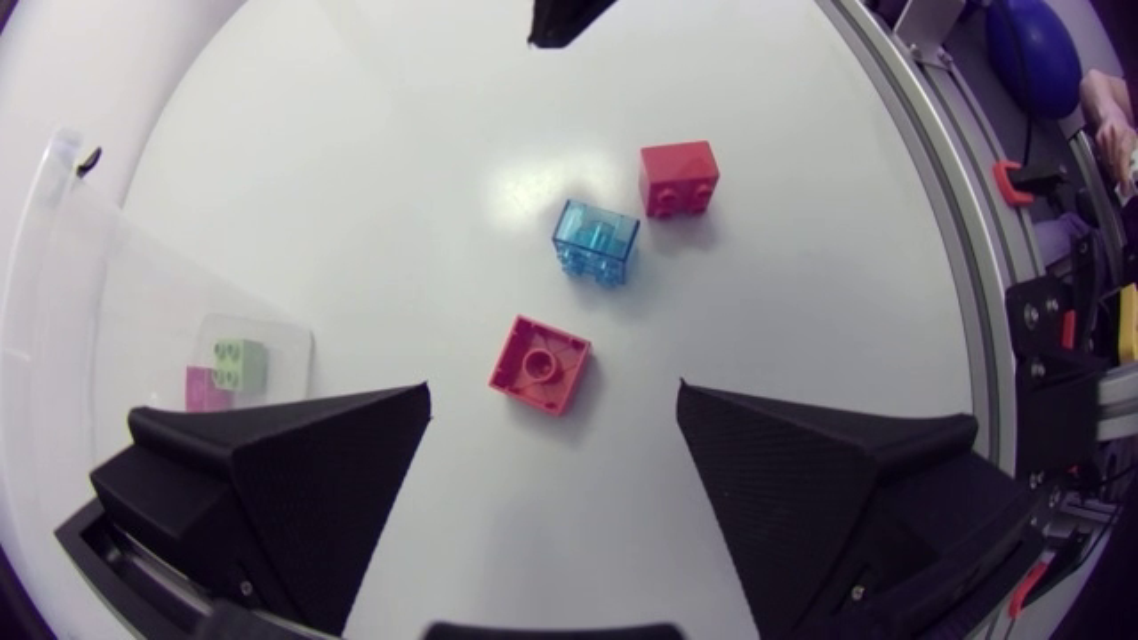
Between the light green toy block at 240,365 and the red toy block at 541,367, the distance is 5.5 inches.
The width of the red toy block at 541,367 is 1.3 inches.
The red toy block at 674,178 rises 1.2 inches from the work surface.
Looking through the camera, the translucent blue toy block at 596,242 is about 6.2 inches away.
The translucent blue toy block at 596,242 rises 1.2 inches from the work surface.
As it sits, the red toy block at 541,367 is 0.9 inches tall.
